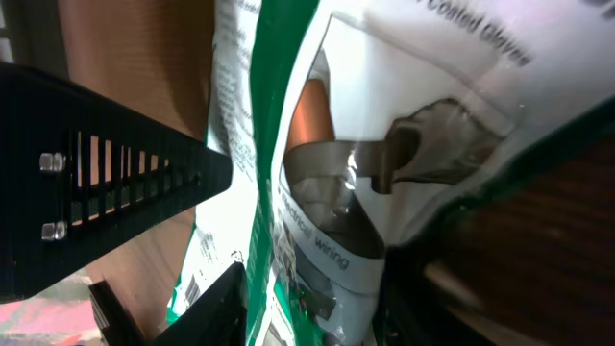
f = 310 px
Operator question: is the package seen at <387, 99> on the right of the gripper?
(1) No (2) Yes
2
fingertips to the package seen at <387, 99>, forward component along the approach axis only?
0.7 cm
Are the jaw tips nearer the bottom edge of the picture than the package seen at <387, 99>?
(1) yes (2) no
1
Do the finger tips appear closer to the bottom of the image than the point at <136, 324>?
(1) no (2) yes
1
